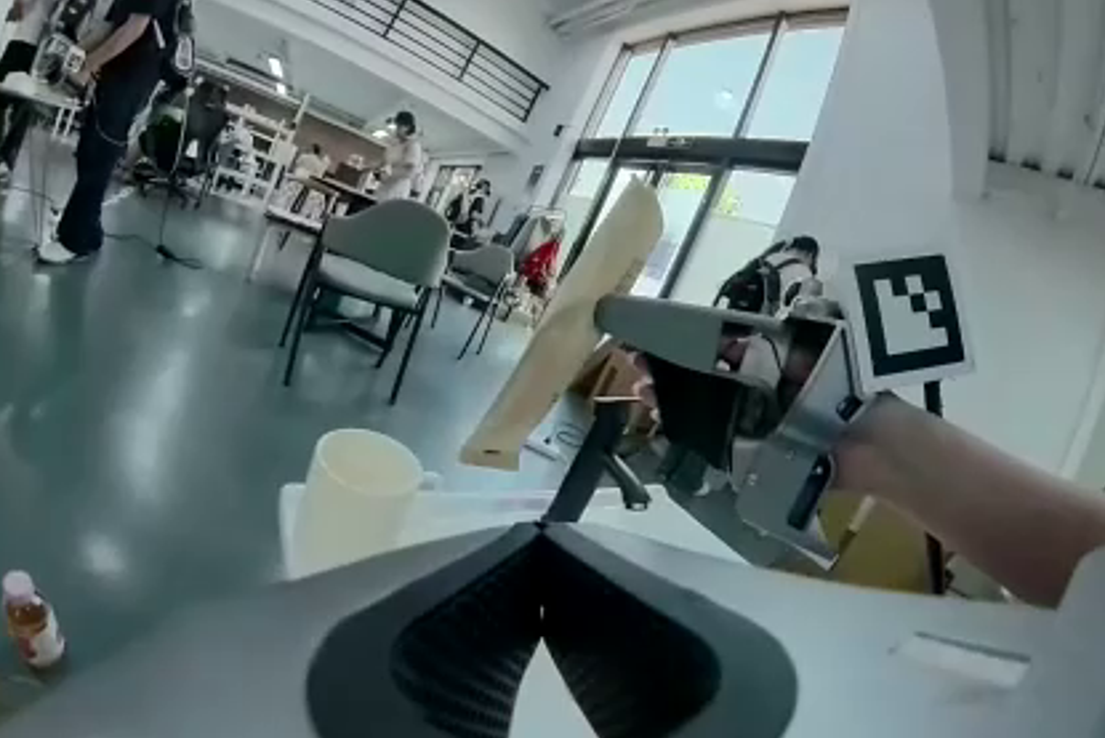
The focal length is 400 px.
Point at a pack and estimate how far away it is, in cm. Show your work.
Location: (571, 318)
Edge pixels: (488, 468), (653, 188)
Span in pixels = √((653 - 488)² + (468 - 188)²) = 325 px
Physical span ≈ 19.8 cm
Distance = focal length × physical span / span in pixels = 400 × 19.8 / 325 = 24.4 cm
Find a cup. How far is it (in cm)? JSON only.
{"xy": [360, 472], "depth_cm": 30.2}
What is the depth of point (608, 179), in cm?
486.7
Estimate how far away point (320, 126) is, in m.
6.781
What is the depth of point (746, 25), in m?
3.658
